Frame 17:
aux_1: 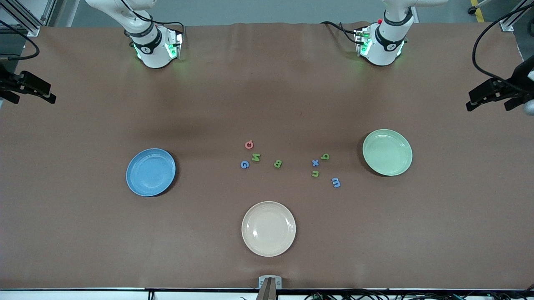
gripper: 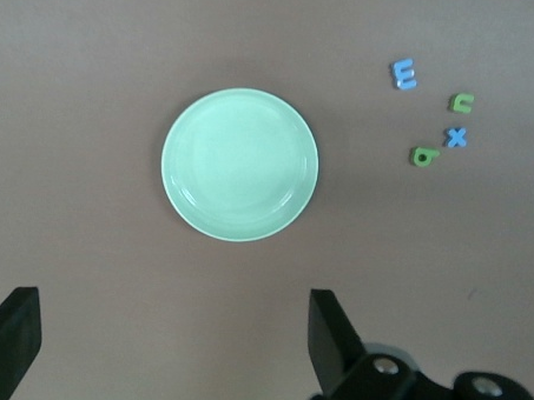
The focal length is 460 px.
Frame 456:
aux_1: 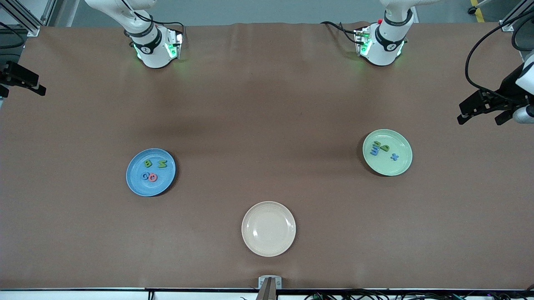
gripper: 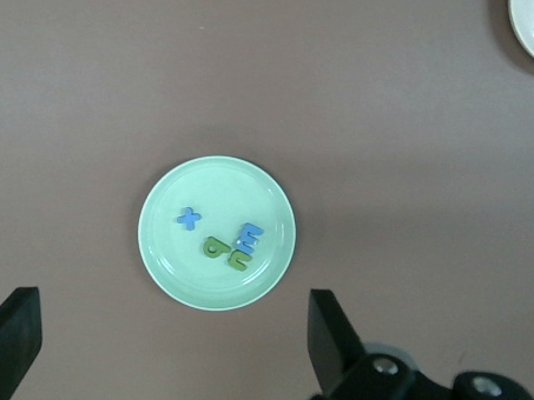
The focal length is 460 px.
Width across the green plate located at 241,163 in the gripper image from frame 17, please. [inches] 7.9
